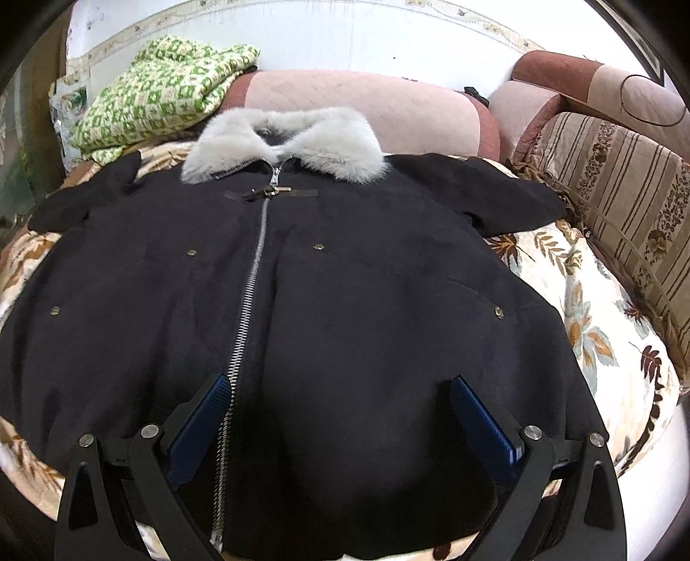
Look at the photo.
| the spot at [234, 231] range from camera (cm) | 25.3 |
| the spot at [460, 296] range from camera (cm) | 16.4 |
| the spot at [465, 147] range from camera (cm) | 57.8 |
